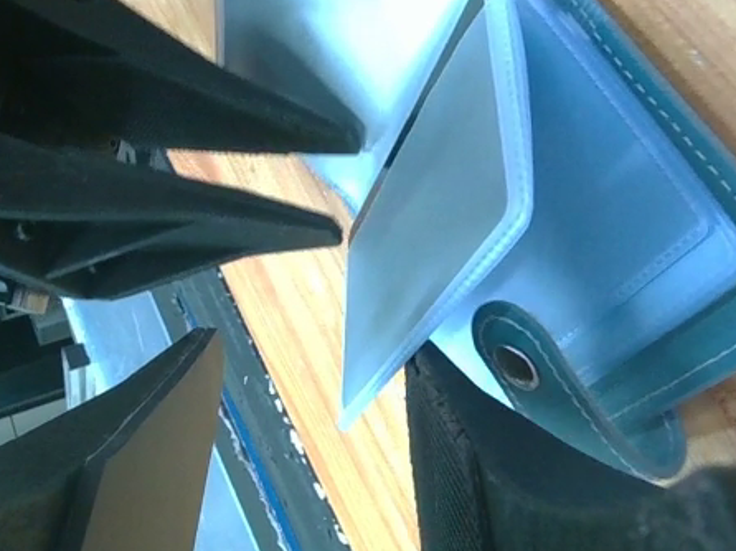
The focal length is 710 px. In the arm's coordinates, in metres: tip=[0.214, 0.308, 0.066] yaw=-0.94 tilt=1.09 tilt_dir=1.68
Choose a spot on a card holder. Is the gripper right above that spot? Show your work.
Card holder: pixel (621, 273)
Going straight down, the gripper lands at: (363, 324)
Error right in the image ≈ 0.042 m
Error up in the image ≈ 0.024 m
Image right, in the arm's axes = (cos(yaw), sin(yaw)) = (cos(-0.94), sin(-0.94)) = (0.590, -0.808)
Image up, in the arm's axes = (-sin(yaw), cos(yaw)) = (0.808, 0.590)
Move = error right × image right + error up × image up = 0.042 × (0.590, -0.808) + 0.024 × (0.808, 0.590) = (0.044, -0.020) m
Target = tip + move = (0.214, 0.308) + (0.044, -0.020) = (0.258, 0.288) m
Length of the move = √(0.044² + (-0.020)²) = 0.048 m
Lined up (within 0.02 m)? 0.048 ≥ 0.02, so no
